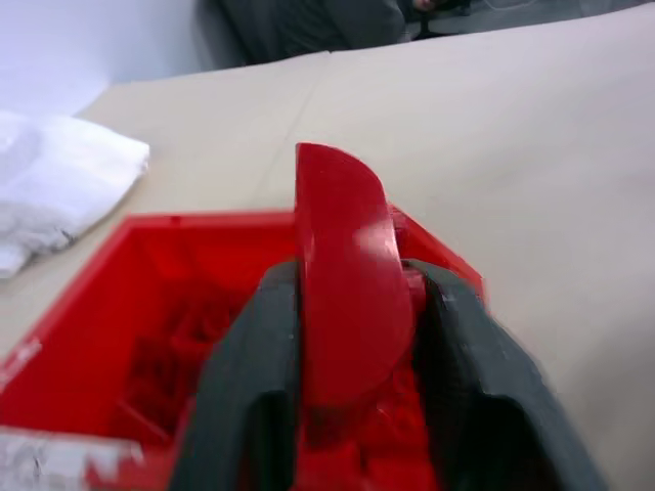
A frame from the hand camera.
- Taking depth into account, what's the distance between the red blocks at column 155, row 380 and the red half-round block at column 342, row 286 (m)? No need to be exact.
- That's roughly 0.17 metres.
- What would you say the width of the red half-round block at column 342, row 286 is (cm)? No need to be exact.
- It measures about 2 centimetres.
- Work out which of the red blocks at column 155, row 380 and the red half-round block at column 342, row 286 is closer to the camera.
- Should be the red half-round block.
